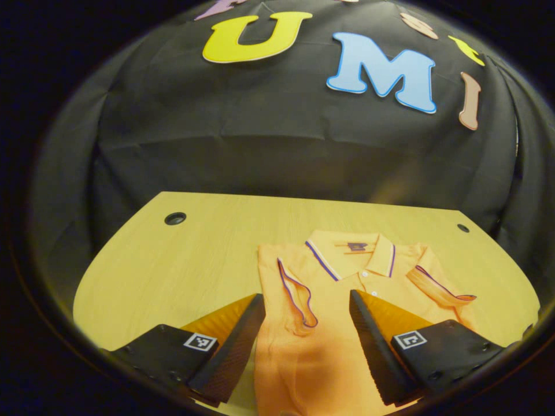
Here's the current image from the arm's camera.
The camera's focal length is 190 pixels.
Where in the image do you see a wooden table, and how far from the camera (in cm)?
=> <179, 260>, 30 cm
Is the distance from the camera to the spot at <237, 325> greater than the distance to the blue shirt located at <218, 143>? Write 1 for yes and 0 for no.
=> There isn't a blue shirt in this view.
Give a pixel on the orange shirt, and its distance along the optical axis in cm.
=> <341, 300>, 24 cm
